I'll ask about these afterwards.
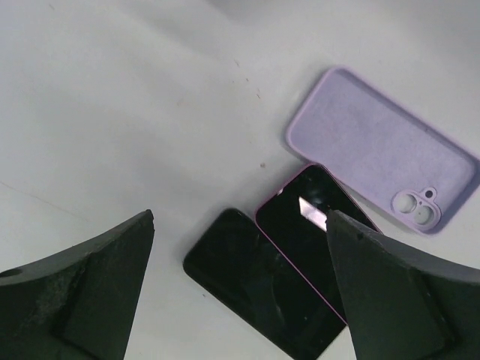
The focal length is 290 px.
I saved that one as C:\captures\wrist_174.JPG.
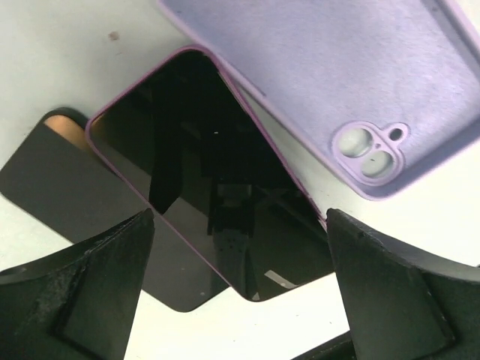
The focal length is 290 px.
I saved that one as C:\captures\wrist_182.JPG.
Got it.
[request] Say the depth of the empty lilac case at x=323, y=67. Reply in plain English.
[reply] Approximately 0.128 metres.
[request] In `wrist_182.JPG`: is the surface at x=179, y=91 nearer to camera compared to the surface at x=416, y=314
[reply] no
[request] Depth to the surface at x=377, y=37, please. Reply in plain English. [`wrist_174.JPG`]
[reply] 0.228 metres, roughly.
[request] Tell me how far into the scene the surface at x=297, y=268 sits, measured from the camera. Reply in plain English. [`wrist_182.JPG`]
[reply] I'd say 0.178 metres.
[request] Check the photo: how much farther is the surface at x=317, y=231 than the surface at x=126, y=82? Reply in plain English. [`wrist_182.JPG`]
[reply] Just about 0.027 metres.
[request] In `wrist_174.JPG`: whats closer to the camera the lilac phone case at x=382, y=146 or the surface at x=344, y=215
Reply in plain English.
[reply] The closer one is the surface at x=344, y=215.
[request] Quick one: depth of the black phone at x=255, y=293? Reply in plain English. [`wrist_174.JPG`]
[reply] Looks like 0.249 metres.
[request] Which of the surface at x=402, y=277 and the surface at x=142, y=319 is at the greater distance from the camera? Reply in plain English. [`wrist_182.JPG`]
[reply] The surface at x=142, y=319, by depth.
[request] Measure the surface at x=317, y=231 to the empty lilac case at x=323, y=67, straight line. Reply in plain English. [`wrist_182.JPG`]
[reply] Roughly 0.085 metres in a straight line.
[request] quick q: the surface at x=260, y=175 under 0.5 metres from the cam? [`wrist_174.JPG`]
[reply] yes
